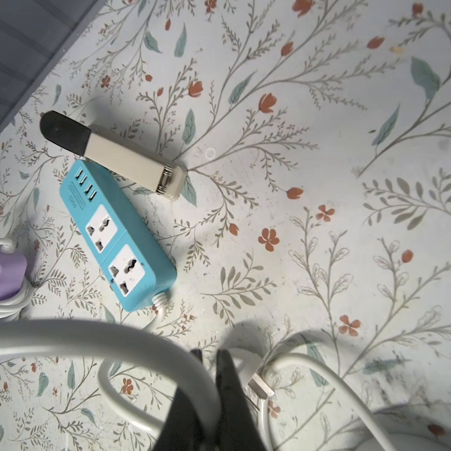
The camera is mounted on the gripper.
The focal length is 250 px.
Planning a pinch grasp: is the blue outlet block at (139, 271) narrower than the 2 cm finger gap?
no
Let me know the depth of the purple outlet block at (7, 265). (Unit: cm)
30.2 cm
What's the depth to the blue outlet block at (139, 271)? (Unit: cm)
22.7 cm
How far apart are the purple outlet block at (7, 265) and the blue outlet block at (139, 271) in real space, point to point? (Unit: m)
0.196 m
